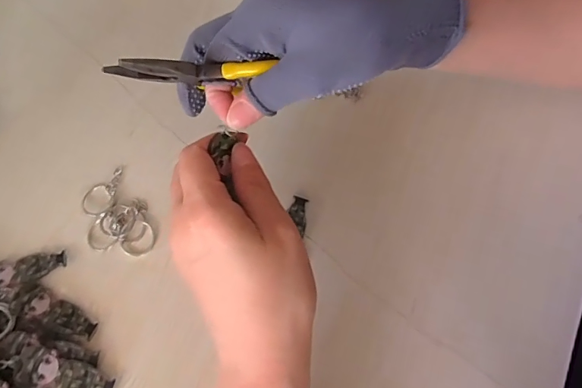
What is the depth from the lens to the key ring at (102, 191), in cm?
31.2
